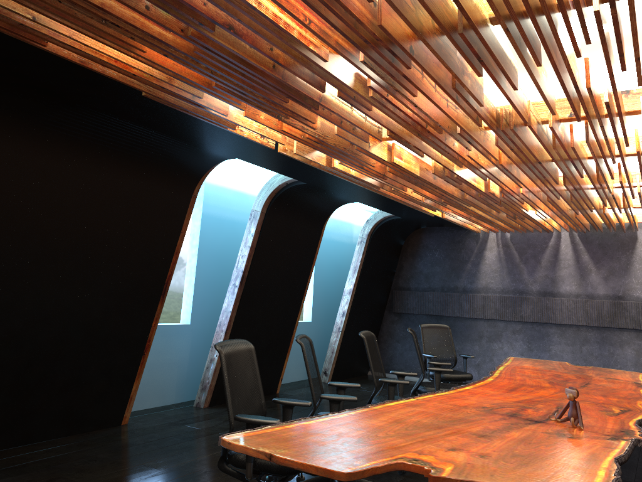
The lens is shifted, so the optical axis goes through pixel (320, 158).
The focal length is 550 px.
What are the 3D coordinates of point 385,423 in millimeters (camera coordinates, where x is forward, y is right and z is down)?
(3416, 399, 1648)

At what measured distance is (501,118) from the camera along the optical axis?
4.37 meters

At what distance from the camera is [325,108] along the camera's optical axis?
4.29 metres

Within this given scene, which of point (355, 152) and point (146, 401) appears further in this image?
point (146, 401)

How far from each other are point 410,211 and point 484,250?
237 centimetres

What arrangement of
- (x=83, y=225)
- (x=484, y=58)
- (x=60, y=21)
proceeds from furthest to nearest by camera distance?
(x=83, y=225)
(x=484, y=58)
(x=60, y=21)

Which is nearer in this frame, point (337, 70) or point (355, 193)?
point (337, 70)

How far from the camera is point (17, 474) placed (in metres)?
4.55

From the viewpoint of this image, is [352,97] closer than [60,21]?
No

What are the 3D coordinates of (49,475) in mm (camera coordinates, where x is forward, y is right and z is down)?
(4564, -2251, 2628)

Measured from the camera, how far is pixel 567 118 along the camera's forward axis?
454cm

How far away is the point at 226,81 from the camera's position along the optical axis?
3.64m

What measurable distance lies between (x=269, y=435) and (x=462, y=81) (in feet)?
7.70

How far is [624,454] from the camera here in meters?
2.98

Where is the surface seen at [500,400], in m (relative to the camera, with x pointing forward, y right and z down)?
(4.47, 1.46, 1.97)

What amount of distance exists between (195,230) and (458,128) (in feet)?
16.7

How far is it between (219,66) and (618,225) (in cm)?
883

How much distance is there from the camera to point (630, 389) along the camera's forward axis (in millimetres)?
5525

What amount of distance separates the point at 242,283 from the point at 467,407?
13.6 ft

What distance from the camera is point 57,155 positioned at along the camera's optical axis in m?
5.07

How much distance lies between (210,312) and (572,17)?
7.01 meters

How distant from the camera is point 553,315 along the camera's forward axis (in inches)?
391

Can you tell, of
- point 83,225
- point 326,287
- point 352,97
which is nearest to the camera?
point 352,97
